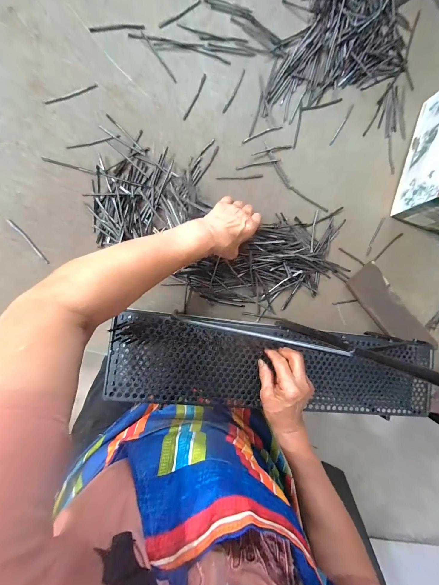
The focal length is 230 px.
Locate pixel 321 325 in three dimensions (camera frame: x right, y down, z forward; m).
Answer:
(0.225, 0.073, 0.495)

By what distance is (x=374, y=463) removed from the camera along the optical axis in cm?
107.7

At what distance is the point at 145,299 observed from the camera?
449mm

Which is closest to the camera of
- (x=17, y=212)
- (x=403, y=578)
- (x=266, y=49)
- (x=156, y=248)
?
(x=156, y=248)

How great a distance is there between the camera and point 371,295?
1.646 ft

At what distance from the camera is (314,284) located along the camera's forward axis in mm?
495

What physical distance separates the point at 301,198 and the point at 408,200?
22.7 cm

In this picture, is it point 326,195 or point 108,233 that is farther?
point 326,195

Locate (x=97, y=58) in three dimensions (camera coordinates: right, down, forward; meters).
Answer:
(-0.225, -0.432, 0.425)

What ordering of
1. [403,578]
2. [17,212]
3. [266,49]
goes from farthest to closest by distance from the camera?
[403,578] > [266,49] > [17,212]

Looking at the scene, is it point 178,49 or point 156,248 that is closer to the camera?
point 156,248

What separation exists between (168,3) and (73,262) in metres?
0.554

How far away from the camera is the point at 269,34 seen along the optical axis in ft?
1.523

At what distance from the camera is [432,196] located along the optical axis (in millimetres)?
424

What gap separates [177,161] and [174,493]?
50.6 cm

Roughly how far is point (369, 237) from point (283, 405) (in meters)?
0.422

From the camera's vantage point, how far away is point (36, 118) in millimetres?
416

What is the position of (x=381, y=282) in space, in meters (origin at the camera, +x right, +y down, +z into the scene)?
(0.364, -0.023, 0.502)

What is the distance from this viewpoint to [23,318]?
0.203 meters

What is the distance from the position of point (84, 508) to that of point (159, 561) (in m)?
0.116

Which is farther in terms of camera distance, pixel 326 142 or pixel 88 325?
pixel 326 142

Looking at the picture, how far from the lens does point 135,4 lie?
43.1cm

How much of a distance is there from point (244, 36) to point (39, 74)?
0.396 meters
